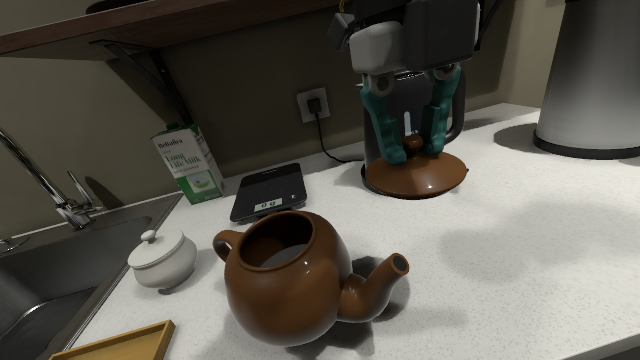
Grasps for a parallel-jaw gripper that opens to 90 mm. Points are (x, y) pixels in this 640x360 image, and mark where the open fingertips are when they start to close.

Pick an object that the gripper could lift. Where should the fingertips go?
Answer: [[125, 269], [188, 233]]

